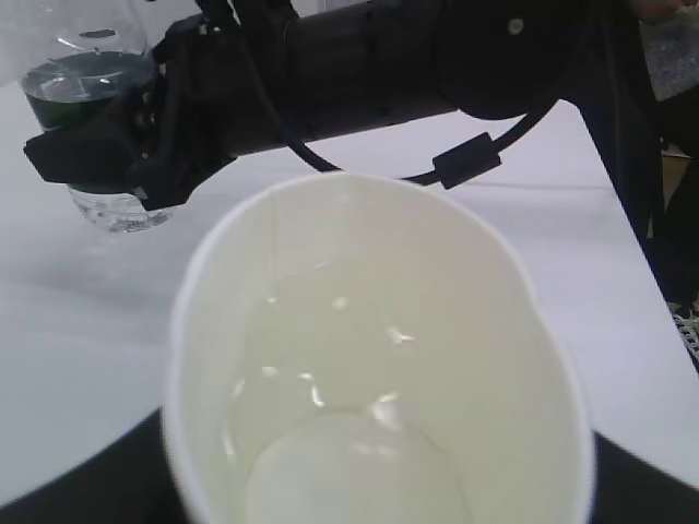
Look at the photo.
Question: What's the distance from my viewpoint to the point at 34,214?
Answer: around 34.5 centimeters

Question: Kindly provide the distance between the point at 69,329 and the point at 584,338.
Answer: around 25.4 centimeters

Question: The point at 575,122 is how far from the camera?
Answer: around 47.1 centimeters

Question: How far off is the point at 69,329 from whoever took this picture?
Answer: around 26.8 centimeters

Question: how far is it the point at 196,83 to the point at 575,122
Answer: around 36.2 centimeters

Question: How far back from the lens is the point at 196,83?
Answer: around 22.1 centimeters

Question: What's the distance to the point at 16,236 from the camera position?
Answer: around 32.7 centimeters

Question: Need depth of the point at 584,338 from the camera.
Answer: around 26.7 centimeters

